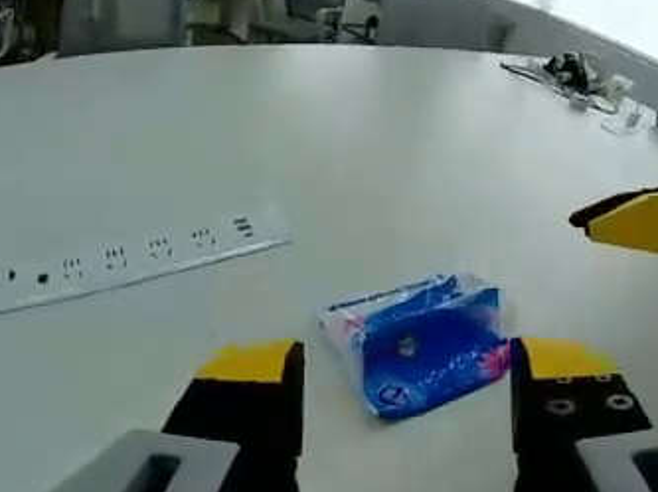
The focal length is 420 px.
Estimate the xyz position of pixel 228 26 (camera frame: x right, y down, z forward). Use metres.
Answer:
(-1.033, -1.990, 3.472)

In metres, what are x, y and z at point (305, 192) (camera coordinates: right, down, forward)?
(-0.026, -0.057, 0.450)

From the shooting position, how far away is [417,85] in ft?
2.640

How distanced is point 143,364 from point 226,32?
4.062 m

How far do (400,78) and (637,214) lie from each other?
779mm

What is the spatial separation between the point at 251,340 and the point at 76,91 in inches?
20.52

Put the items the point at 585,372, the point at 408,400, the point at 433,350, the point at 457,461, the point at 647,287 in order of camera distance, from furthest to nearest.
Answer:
the point at 647,287, the point at 433,350, the point at 408,400, the point at 457,461, the point at 585,372

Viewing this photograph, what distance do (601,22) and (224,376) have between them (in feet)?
7.857

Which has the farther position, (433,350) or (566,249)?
(566,249)

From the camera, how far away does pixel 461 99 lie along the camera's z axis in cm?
78.4

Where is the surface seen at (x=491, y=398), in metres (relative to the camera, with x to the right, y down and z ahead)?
(0.113, 0.118, 0.281)

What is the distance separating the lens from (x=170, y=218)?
1.258 feet

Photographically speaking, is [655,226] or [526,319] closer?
[655,226]

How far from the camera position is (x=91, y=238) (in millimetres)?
340

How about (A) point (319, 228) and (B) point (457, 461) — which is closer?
(B) point (457, 461)

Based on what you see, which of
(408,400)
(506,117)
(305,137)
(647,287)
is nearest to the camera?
(408,400)

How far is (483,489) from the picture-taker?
22.4cm

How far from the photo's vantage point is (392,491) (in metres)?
0.223

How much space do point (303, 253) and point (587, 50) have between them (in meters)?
2.145

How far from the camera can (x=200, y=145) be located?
490mm

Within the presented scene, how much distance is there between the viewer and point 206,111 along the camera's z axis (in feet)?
1.843

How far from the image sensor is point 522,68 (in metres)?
1.166

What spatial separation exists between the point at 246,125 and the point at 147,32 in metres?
0.958
